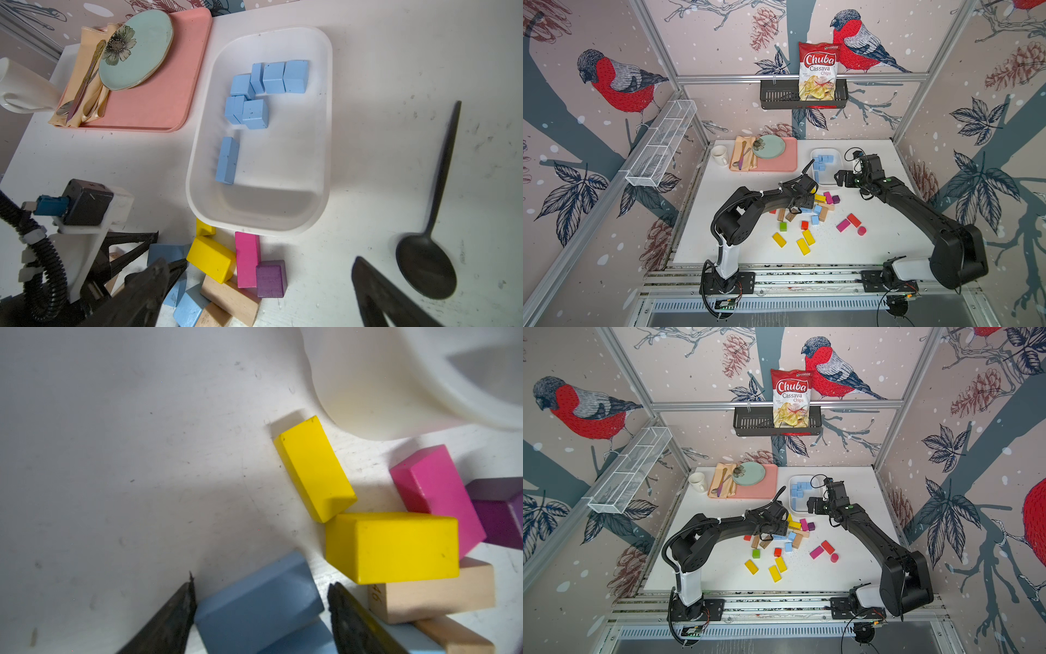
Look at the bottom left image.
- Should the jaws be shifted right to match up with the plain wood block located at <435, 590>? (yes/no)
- Yes.
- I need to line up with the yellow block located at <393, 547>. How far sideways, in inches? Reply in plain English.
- The lateral offset of the yellow block located at <393, 547> from the gripper fingertips is 2.5 in right.
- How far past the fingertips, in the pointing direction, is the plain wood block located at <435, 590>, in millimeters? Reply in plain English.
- The forward offset of the plain wood block located at <435, 590> from the gripper's fingertips along the tool axis is 6 mm.
